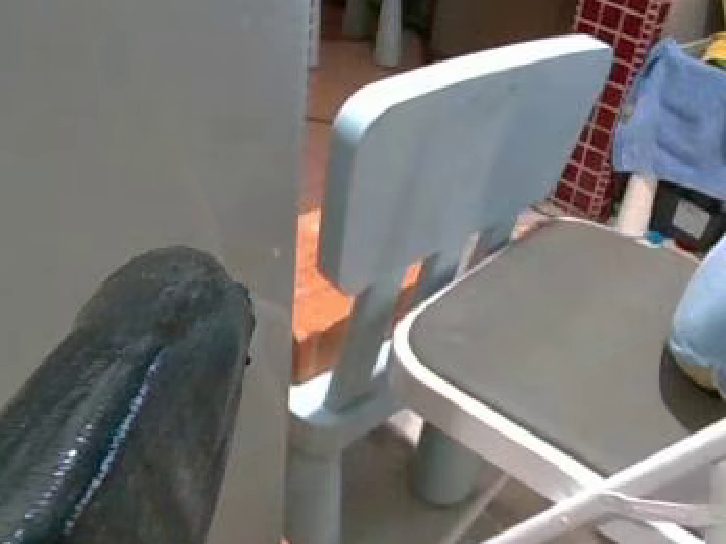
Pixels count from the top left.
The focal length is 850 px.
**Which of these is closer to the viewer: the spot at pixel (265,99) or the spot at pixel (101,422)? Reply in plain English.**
That would be the spot at pixel (101,422).

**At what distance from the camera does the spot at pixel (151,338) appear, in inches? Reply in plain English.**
Roughly 3.0 in.

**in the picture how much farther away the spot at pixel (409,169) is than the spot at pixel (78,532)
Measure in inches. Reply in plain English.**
By about 23.7 in.

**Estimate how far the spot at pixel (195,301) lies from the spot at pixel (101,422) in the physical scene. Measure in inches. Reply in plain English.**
That's roughly 0.7 in.

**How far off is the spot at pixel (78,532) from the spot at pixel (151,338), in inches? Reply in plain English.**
Approximately 0.7 in.

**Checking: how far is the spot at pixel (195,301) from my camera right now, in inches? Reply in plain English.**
That's 3.4 in.

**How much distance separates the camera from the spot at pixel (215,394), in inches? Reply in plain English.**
3.5 in from the camera.

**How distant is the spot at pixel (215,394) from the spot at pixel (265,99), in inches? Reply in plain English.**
That's roughly 13.7 in.

